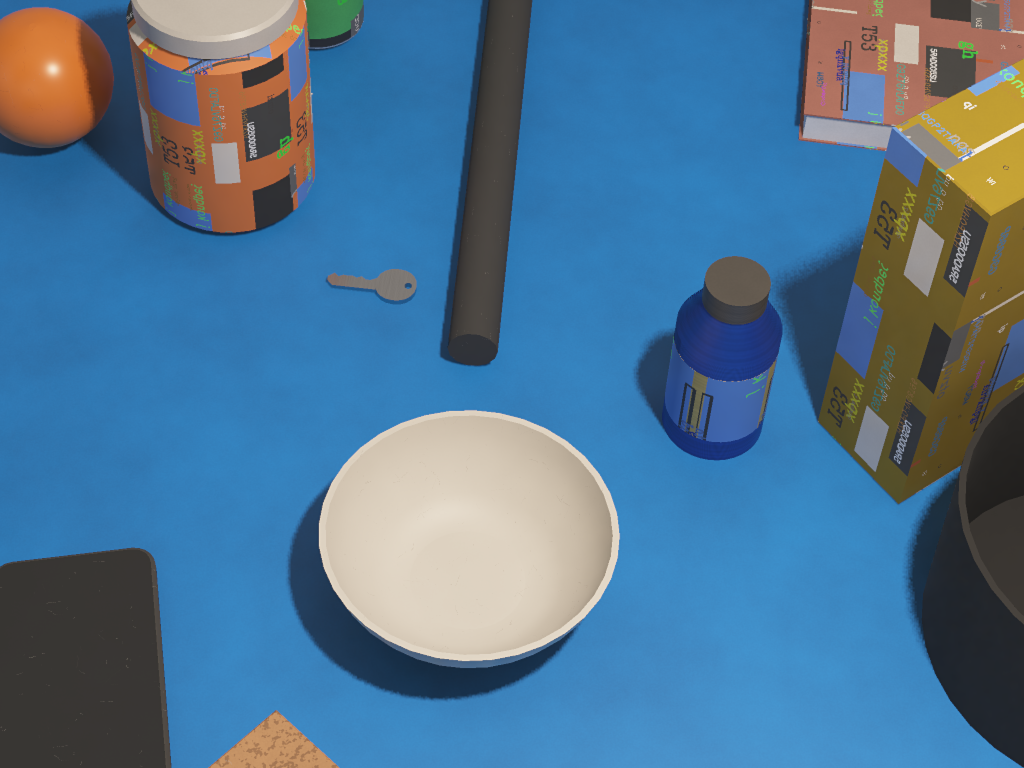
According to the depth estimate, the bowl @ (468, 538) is 97.3 centimetres from the camera.
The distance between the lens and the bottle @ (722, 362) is 95.4 centimetres.
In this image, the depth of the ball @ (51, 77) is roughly 107.0 centimetres.
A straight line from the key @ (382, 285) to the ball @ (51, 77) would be 20.1 centimetres long.
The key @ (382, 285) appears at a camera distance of 106.8 centimetres.
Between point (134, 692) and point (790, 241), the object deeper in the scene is point (790, 241).
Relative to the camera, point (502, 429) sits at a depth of 96.9 centimetres.
